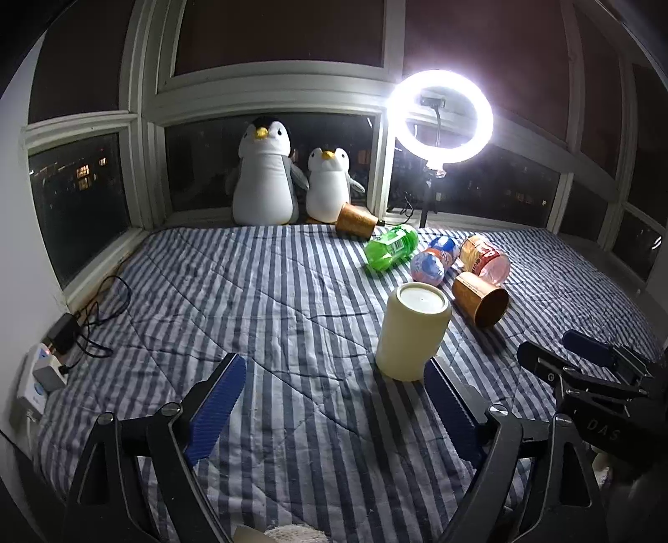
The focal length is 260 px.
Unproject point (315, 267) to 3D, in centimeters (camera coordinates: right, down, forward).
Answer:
(-3.9, -3.2, 48.5)

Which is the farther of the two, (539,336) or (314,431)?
(539,336)

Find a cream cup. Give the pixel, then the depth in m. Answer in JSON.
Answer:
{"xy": [411, 329], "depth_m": 0.251}

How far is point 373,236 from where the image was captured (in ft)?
2.060

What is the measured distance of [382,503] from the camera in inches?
6.43

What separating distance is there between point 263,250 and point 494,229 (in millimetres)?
826

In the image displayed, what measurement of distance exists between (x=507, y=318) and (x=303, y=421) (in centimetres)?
38.6

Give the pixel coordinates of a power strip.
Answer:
[30,384]

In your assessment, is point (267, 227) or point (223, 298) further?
point (267, 227)

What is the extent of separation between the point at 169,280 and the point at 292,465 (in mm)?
402

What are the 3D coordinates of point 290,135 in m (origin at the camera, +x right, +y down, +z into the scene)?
(-0.129, -0.429, 0.645)

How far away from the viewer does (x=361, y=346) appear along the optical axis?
33.0 cm

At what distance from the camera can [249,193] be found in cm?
59.3

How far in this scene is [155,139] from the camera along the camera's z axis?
0.539m

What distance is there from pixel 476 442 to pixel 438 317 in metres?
0.193

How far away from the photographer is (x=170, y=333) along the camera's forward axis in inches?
12.22

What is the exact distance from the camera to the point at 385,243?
1.523 ft

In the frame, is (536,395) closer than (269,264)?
Yes

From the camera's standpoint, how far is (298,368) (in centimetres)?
29.2
